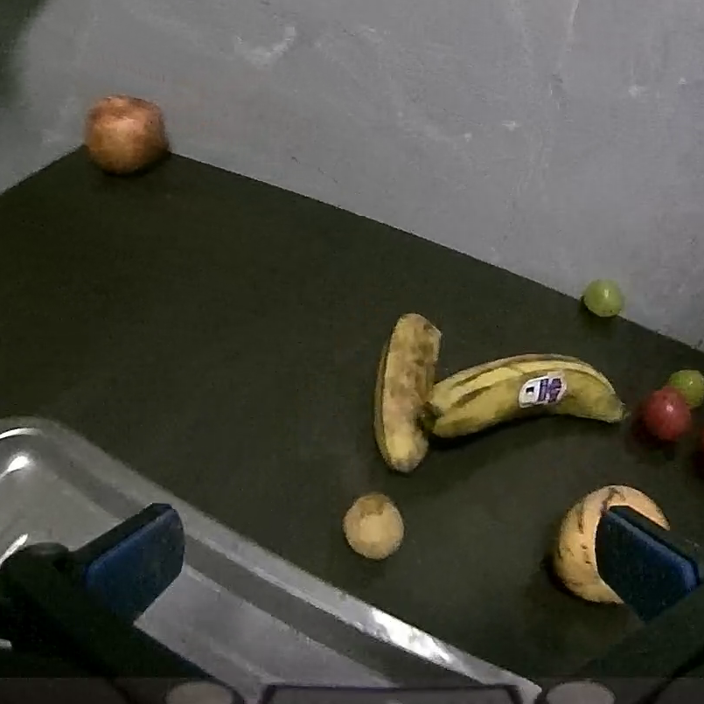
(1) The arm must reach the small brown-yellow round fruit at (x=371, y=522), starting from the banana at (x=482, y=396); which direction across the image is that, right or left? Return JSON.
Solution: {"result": "left"}
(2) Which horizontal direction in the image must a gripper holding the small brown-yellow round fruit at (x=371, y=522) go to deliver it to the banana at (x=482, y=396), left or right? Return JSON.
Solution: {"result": "right"}
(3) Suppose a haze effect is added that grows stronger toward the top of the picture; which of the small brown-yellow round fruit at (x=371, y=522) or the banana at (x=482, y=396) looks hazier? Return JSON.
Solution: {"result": "the banana"}
